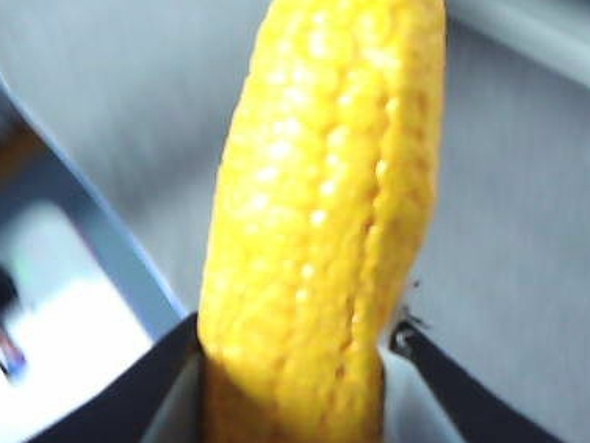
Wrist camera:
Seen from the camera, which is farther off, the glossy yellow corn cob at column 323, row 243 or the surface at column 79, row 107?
From the camera's viewpoint, the farther of the glossy yellow corn cob at column 323, row 243 and the surface at column 79, row 107 is the surface at column 79, row 107.
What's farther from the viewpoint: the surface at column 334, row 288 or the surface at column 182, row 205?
Between the surface at column 334, row 288 and the surface at column 182, row 205, the greater distance from the camera belongs to the surface at column 182, row 205.
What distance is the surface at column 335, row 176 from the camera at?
The surface at column 335, row 176 has a depth from the camera of 0.104 m.
